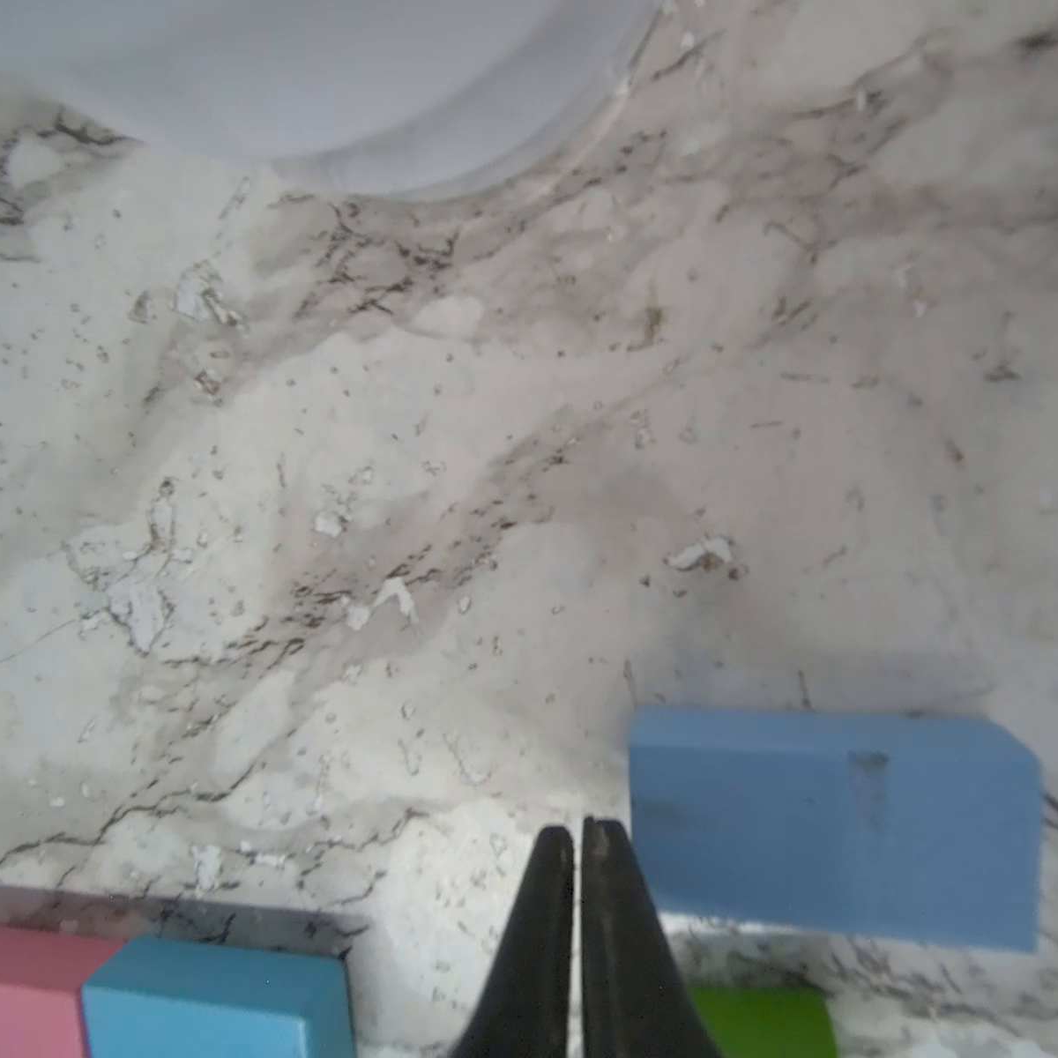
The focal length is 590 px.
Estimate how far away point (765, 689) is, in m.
0.107
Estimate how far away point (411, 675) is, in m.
0.122
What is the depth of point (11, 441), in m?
0.138
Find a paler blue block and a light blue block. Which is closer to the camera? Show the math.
Paler blue block: at (845, 824), depth ≈ 9.2 cm
Light blue block: at (175, 1001), depth ≈ 12.5 cm
Comparison: 9.2 < 12.5
Closer to the camera: paler blue block
